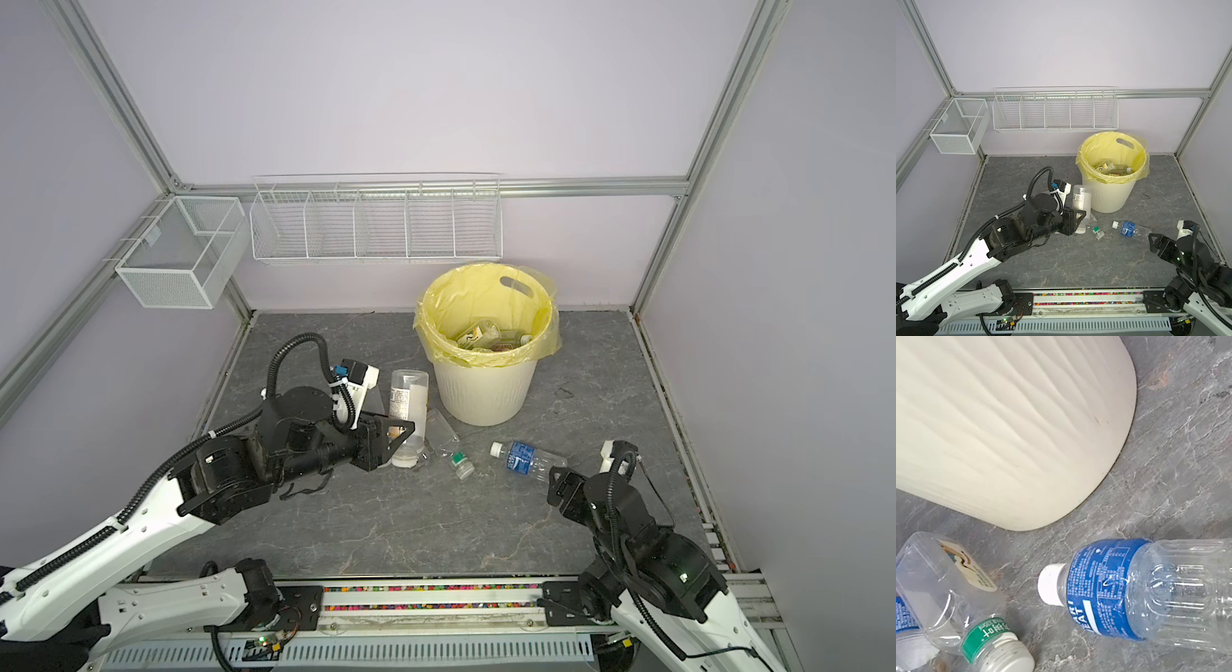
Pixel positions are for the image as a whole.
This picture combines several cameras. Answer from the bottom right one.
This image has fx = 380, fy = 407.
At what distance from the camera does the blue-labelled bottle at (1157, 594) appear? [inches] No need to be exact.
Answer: 8
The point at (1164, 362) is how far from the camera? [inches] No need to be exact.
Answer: 14
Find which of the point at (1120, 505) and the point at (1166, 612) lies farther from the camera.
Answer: point at (1120, 505)
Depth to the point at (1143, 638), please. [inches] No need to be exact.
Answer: 9
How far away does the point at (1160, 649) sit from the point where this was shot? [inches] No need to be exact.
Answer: 10
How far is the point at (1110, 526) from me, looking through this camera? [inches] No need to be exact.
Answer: 13
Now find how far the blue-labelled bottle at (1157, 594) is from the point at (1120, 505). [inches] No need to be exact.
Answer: 5
